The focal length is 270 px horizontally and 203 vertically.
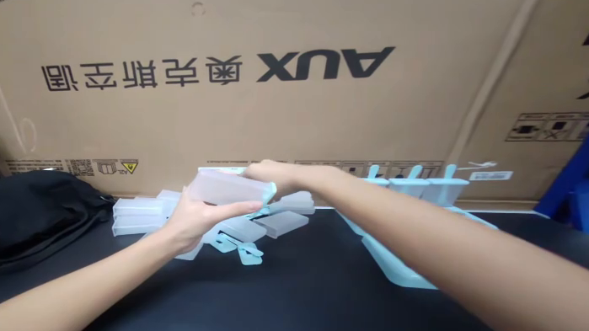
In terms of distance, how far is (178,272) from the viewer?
0.289 metres

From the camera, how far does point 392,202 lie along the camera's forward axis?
10.69 inches

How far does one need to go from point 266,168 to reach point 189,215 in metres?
0.144

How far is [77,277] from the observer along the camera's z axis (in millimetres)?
180

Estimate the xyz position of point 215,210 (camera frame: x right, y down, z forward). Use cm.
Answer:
(-7.9, 6.0, 26.4)

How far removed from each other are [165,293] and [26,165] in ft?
1.659

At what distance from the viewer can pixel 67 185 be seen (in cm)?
40.3

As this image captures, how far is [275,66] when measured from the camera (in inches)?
18.40

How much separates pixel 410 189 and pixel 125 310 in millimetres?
515

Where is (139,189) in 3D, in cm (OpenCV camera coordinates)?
(-31.1, 5.9, 48.9)

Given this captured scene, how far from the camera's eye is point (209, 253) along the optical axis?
34.3 centimetres

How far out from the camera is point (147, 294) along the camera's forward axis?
0.239 metres

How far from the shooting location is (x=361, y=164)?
55.3 centimetres

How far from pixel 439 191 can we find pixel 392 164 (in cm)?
9.8

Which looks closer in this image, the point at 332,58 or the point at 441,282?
the point at 441,282

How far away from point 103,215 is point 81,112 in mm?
260

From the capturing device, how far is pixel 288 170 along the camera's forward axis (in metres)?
0.352

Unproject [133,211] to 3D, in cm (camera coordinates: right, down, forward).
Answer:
(-27.4, 10.1, 40.5)

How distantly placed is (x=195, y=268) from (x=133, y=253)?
108 mm
